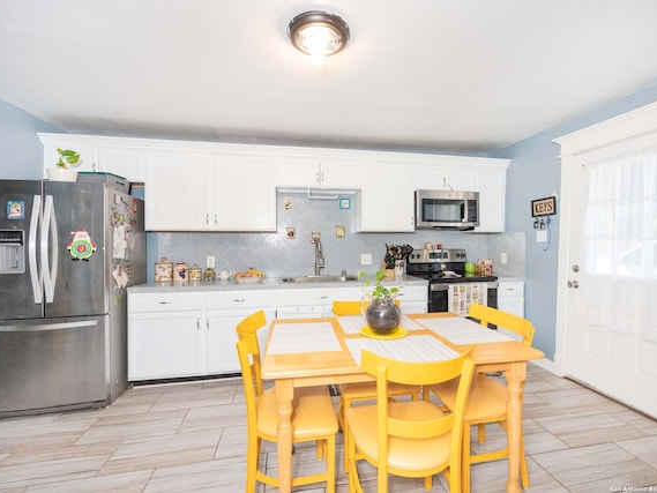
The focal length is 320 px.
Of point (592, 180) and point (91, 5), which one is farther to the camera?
point (592, 180)

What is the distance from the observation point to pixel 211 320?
9.64 feet

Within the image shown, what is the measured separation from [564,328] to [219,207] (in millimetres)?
3502

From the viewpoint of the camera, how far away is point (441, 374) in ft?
3.77

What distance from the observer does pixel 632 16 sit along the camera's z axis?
59.0 inches

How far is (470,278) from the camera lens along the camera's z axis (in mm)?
3283

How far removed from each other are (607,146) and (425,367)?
8.69 ft

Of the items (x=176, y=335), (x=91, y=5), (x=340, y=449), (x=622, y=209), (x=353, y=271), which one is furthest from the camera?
(x=353, y=271)

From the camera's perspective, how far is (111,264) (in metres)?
2.56

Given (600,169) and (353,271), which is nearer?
(600,169)

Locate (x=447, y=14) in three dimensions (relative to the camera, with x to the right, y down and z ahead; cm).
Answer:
(58, -113, 151)

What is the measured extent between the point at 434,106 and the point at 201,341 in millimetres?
2877

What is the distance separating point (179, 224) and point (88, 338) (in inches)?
46.7

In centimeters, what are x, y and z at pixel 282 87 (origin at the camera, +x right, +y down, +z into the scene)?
(-33, -114, 226)

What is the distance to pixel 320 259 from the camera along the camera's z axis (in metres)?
3.63

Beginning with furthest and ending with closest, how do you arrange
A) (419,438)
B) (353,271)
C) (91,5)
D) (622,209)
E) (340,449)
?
1. (353,271)
2. (622,209)
3. (340,449)
4. (91,5)
5. (419,438)

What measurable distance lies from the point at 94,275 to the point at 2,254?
580mm

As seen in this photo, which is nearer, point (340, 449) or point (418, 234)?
point (340, 449)

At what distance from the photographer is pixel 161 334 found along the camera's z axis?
9.38ft

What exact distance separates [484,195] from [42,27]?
3.86m

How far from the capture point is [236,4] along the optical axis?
4.87ft

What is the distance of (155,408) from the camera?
99.4 inches

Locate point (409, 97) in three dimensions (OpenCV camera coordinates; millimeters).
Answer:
(622, -1139, 2391)
